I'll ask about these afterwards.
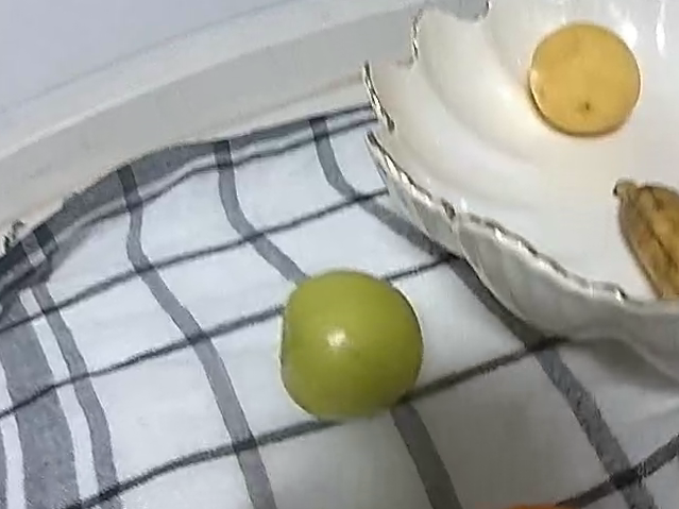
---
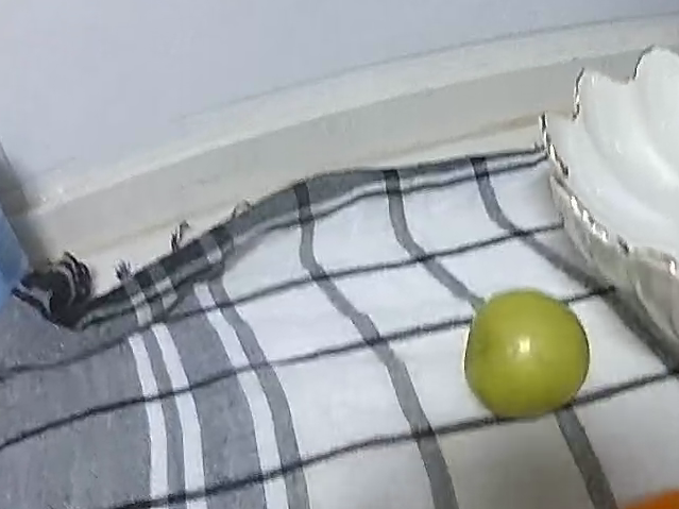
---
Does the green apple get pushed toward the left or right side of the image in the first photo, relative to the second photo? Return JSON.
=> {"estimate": "left"}
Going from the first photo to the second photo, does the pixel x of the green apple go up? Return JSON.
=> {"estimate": "yes"}
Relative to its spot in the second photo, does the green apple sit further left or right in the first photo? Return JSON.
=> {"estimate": "left"}
